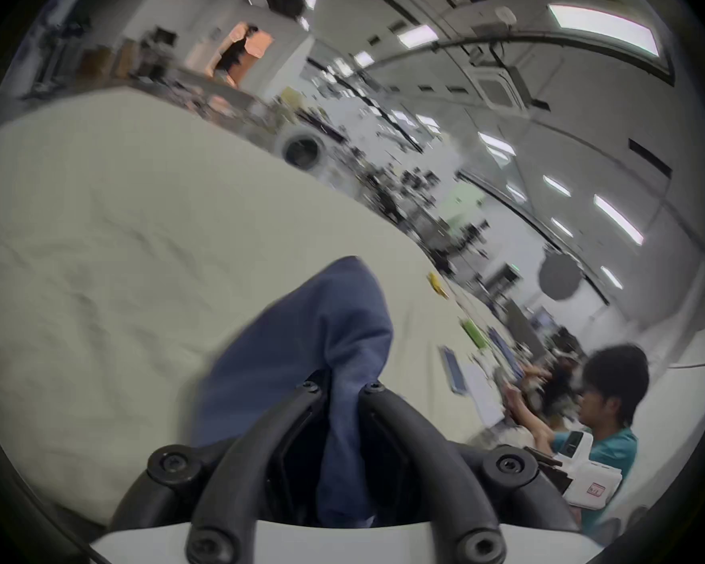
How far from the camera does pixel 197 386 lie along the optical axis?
0.177 meters

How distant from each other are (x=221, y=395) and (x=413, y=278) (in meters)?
0.810

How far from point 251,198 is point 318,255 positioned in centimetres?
22.3

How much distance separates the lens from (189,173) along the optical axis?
38.8cm

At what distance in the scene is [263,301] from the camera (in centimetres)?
32.2

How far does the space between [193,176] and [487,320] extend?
256.2 cm

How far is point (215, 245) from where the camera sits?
1.057 ft

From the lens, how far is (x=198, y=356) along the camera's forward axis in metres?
0.199

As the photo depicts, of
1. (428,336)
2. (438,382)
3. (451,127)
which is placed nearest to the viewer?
(438,382)

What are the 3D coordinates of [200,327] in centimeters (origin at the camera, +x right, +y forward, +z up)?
(-17.6, 22.3, -5.5)

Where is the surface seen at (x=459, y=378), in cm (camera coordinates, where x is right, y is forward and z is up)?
(29.7, 55.2, -26.9)

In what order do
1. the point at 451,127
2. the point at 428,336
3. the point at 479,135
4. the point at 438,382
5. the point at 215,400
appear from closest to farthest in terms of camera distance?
1. the point at 215,400
2. the point at 438,382
3. the point at 428,336
4. the point at 479,135
5. the point at 451,127

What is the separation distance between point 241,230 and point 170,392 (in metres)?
0.320

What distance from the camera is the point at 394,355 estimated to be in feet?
1.475

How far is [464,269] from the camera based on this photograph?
487.1cm

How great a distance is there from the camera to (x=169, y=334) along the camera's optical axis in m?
0.188

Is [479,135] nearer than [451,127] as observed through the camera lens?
Yes

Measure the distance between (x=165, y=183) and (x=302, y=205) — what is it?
1.375 feet

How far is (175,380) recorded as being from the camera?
163 mm

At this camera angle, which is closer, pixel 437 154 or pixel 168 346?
pixel 168 346

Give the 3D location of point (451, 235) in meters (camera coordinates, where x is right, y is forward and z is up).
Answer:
(2.431, 5.139, 1.118)

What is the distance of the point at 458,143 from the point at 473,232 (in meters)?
4.203

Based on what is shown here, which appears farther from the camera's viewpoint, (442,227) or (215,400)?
(442,227)
